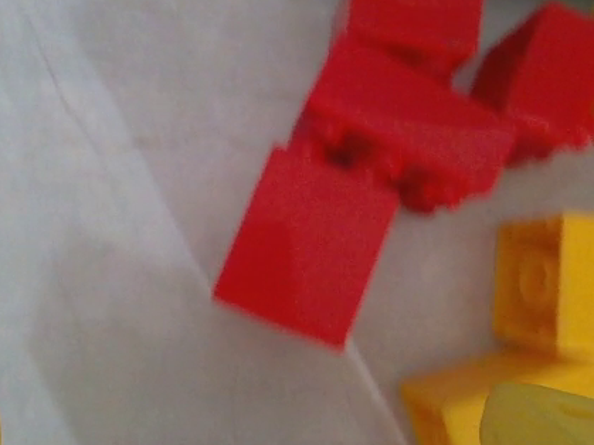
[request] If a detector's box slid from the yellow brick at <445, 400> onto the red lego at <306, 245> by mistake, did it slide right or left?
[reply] Left.
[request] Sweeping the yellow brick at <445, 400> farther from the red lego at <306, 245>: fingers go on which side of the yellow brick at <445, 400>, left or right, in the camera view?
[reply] Left.
